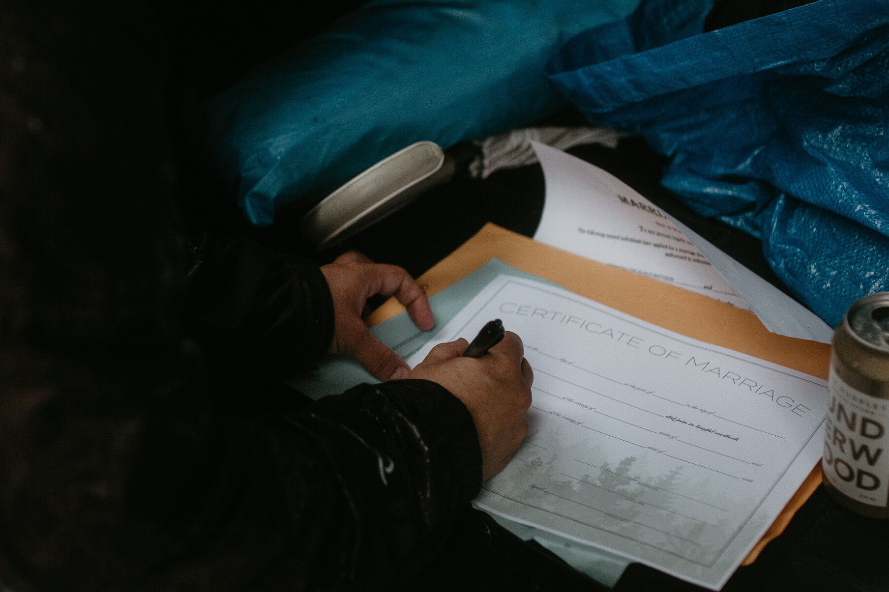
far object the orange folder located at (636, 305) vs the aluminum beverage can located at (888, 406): The orange folder
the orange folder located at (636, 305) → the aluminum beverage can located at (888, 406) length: 0.25 m
